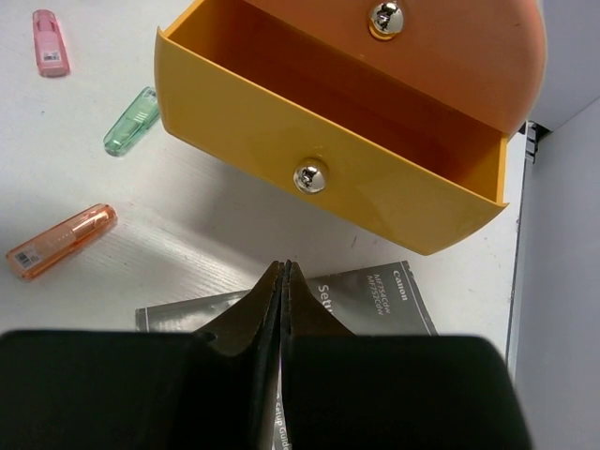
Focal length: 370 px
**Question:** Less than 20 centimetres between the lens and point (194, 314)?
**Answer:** no

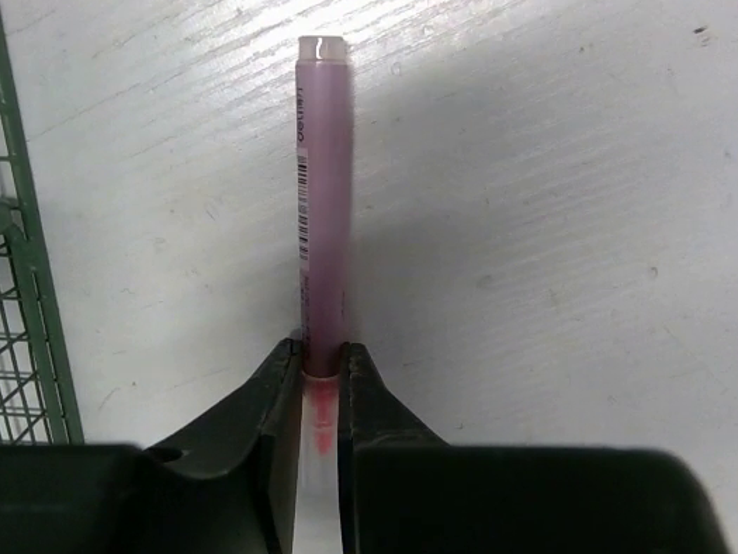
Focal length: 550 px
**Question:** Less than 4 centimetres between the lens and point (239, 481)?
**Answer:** no

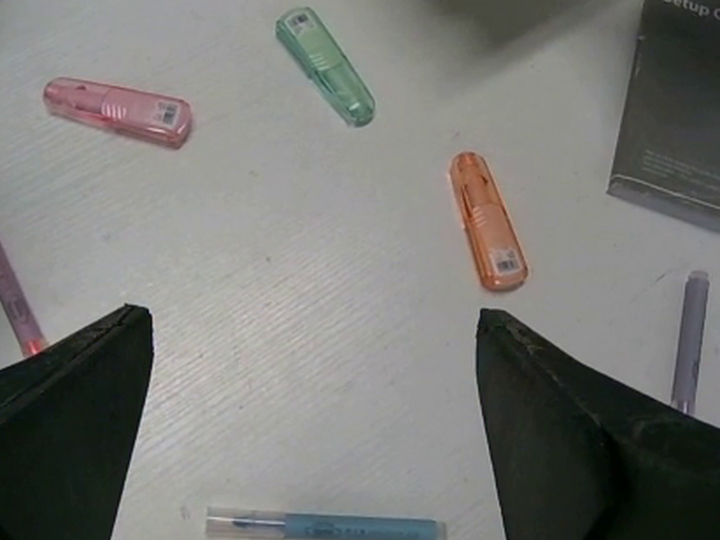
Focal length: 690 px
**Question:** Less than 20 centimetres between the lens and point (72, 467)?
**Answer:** yes

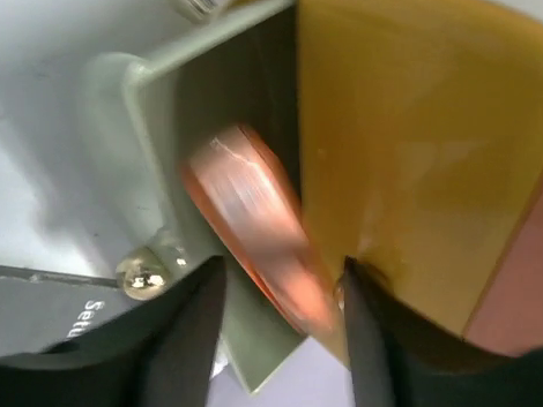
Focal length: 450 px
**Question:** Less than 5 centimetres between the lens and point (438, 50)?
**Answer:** no

